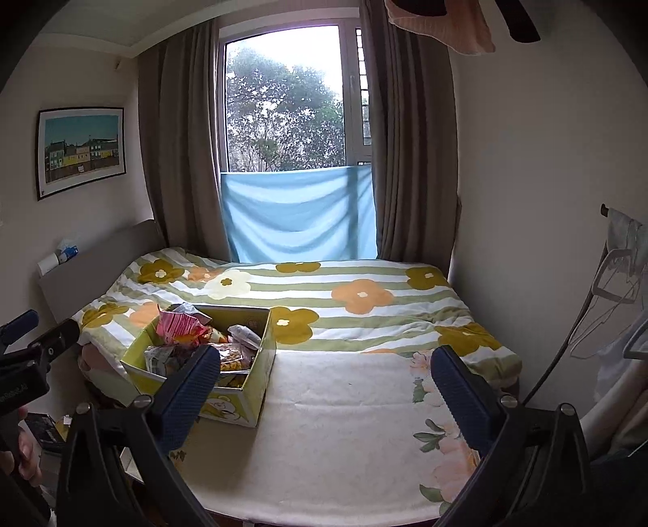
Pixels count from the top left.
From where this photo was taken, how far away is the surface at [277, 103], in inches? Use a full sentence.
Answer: Along the camera's viewing axis, the surface at [277, 103] is 54.8 inches out.
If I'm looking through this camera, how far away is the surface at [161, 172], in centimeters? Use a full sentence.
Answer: Measured from the camera, the surface at [161, 172] is 133.6 centimeters away.
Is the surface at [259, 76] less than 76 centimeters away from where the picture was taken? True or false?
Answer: false
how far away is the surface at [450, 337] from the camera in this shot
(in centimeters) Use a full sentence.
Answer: The distance between the lens and the surface at [450, 337] is 76.8 centimeters.
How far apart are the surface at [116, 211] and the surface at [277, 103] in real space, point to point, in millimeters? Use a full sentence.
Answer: The vector from the surface at [116, 211] to the surface at [277, 103] has a length of 1309 millimeters.
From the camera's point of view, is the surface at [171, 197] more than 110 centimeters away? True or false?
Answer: true
